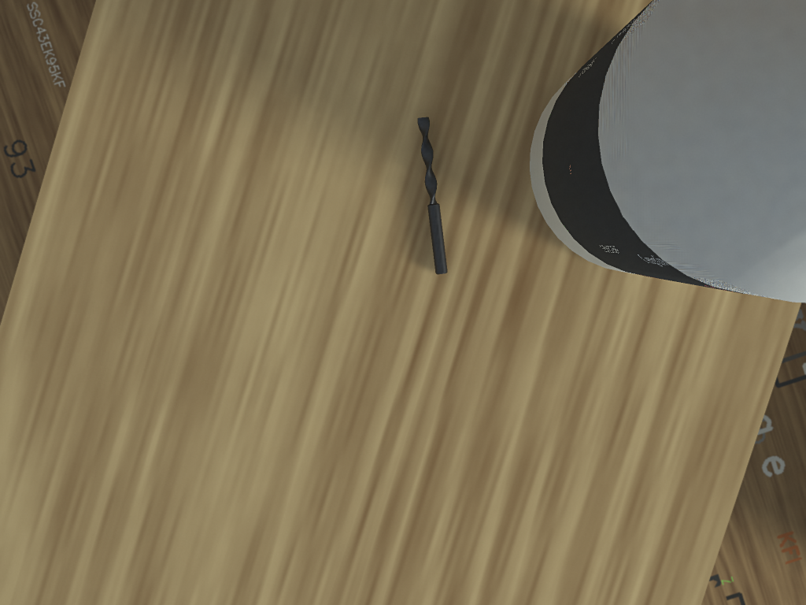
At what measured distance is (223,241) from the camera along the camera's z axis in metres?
0.425

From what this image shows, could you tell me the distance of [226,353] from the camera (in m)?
0.427

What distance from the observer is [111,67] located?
16.60 inches

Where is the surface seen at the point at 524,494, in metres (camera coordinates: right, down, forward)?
(0.043, 0.068, 0.430)

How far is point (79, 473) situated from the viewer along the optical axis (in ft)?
1.410

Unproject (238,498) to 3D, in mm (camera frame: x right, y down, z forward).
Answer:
(-58, 69, 430)

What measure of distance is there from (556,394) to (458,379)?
0.114 feet

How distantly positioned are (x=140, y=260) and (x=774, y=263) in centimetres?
25.6

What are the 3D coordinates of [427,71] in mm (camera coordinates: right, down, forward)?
(9, -80, 422)

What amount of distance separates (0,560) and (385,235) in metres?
0.179

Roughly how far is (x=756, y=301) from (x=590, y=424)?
0.237 ft

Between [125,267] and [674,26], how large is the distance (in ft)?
0.820

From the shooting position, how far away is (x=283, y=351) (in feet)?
1.401

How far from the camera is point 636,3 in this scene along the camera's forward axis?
0.420m

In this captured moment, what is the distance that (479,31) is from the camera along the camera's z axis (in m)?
0.421

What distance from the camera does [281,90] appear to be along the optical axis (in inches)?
16.61

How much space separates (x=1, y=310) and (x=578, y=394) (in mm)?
456

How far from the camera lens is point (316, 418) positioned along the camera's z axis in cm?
42.8
